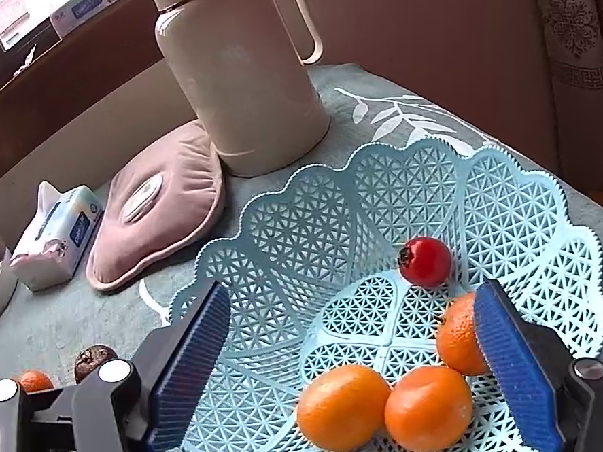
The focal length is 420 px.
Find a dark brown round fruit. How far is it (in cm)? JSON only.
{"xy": [86, 355], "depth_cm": 25.3}
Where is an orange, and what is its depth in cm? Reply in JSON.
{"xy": [339, 410], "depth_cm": 15.8}
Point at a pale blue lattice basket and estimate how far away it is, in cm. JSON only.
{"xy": [320, 297], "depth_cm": 25.4}
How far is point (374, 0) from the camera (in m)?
0.665
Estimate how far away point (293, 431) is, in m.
0.180
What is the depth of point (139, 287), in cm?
32.6
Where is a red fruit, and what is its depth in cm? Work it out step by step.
Pixel: (426, 257)
Edges: (414, 284), (436, 239)
Size in pixels = sqrt((436 - 414)^2 + (284 - 239)^2) = 50 px
Physical size ≈ 2.8 cm
Distance from the camera = focal length * physical size / size in pixels = 420 * 2.8 / 50 = 23.5 cm
